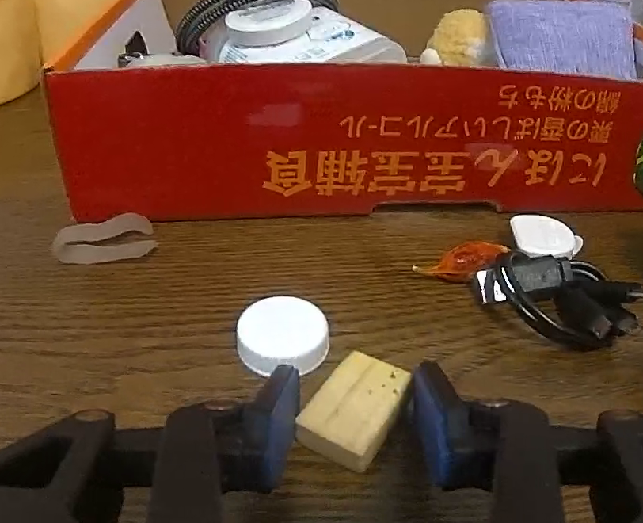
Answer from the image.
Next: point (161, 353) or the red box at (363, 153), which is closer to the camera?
Point (161, 353)
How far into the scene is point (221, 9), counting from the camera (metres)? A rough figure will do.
0.26 meters
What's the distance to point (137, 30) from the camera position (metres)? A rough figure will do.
0.33 meters
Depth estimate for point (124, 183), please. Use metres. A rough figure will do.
0.24 meters
